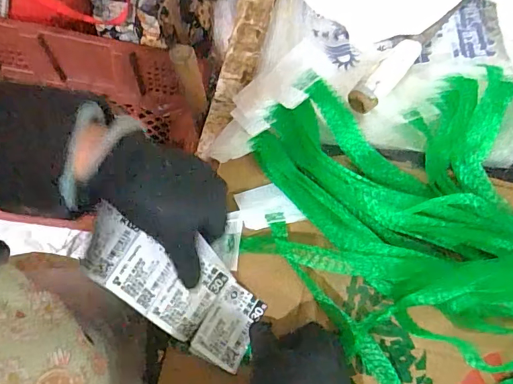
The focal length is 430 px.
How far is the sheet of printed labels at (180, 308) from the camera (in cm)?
32.0
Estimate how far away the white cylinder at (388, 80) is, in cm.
38.2
